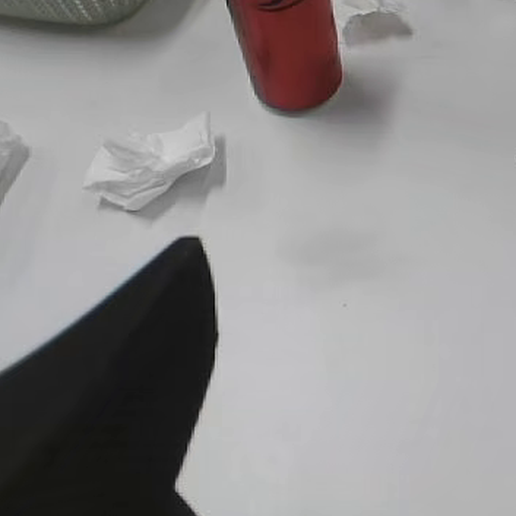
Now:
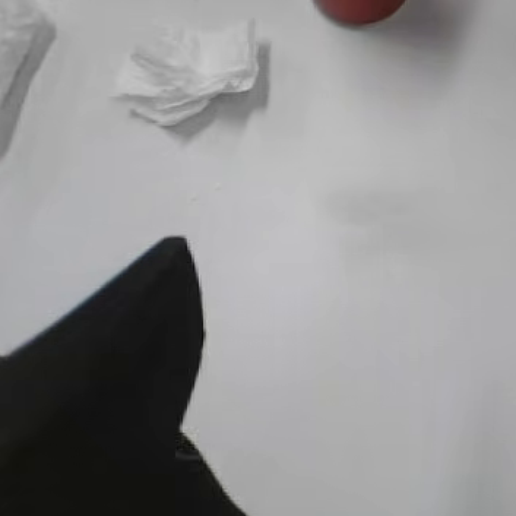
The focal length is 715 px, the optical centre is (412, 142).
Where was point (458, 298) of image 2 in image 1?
[414, 310]
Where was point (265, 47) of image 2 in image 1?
[220, 138]
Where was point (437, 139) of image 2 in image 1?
[378, 188]
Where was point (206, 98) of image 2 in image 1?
[170, 179]
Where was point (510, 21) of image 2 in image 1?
[426, 96]
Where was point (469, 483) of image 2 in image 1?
[449, 470]
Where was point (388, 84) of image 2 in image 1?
[330, 152]
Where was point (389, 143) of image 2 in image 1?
[337, 197]
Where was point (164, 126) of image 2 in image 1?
[131, 211]
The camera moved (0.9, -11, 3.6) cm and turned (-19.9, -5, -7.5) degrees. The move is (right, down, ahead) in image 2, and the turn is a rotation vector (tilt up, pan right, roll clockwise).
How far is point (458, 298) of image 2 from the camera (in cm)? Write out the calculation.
Match in image 1: (414, 310)
Lens distortion: small
Without the rotation = (414, 310) rotated by (19.9, 5, 7.5) degrees = (471, 62)
Shift in y = 62 - 298 = -236 px
Pixels from centre = 62 - 142 = -80 px
Depth = (focal length · move down - pixels from centre · move ahead) / shift = (715 · (-11) - (-80) · 3.6) / (-236) = (-7865 - (-288)) / (-236) = -7577 / (-236) = 32.1 cm
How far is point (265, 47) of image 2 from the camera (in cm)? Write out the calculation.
Match in image 1: (220, 138)
Lens distortion: small
Without the rotation = (220, 138) rotated by (19.9, 5, 7.5) degrees = (294, -141)
Shift in y = -141 - 47 = -188 px
Pixels from centre = -141 - 142 = -283 px
Depth = (focal length · move down - pixels from centre · move ahead) / shift = (715 · (-11) - (-283) · 3.6) / (-188) = (-7865 - (-1018.8)) / (-188) = -6846.2 / (-188) = 36.4 cm
